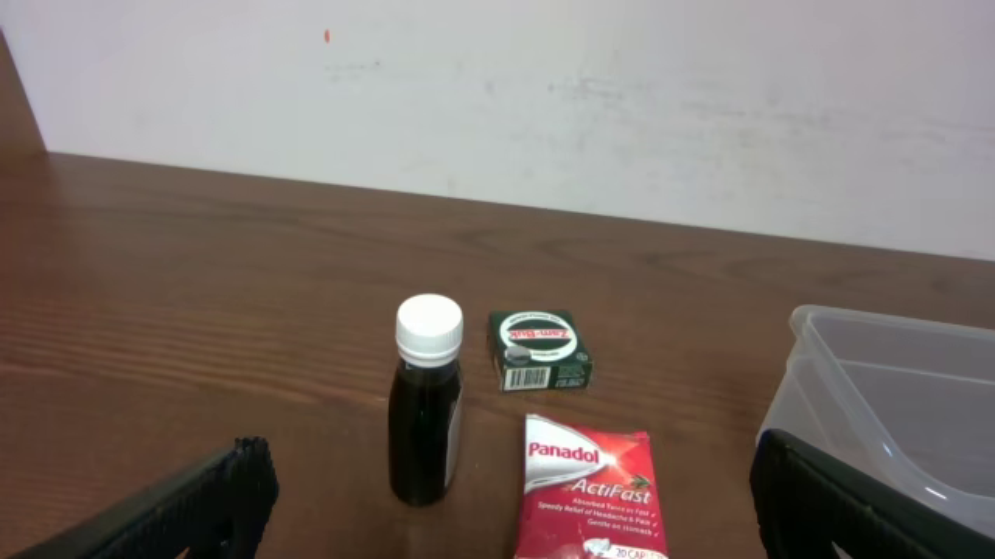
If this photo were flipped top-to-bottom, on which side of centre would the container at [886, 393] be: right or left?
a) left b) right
b) right
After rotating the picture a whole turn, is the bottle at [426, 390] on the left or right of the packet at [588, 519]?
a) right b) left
b) left
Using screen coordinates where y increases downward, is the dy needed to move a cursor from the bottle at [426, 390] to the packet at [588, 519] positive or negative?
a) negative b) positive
b) positive
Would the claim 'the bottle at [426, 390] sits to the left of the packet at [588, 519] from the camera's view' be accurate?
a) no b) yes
b) yes
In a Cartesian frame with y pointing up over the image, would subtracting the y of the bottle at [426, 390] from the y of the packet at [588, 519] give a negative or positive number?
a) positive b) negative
b) negative
